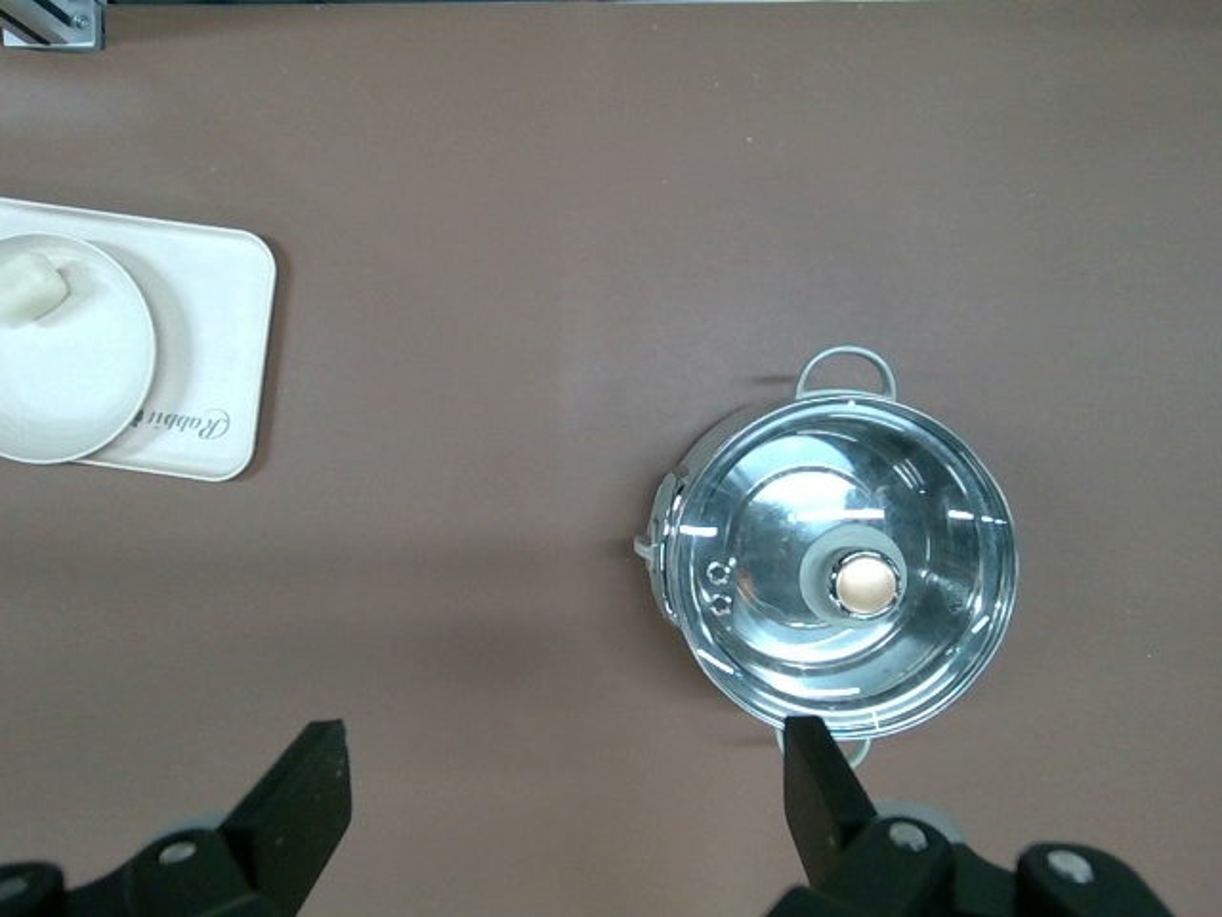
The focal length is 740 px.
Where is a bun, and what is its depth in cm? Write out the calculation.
Position in the image: (31, 287)
Opposite edges: (34, 255), (34, 319)
Size in the image = 319 - 255 = 64 px
Actual size ≈ 5.6 cm
Distance = focal length · actual size / size in the image = 740 · 5.6 / 64 = 64.8 cm
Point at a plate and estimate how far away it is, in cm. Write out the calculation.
Position in the image: (77, 383)
Opposite edges: (78, 239), (78, 459)
Size in the image = 459 - 239 = 220 px
Actual size ≈ 19.2 cm
Distance = focal length · actual size / size in the image = 740 · 19.2 / 220 = 64.6 cm
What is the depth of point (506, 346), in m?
0.64
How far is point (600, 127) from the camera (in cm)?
63.2
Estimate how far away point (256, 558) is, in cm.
65.1
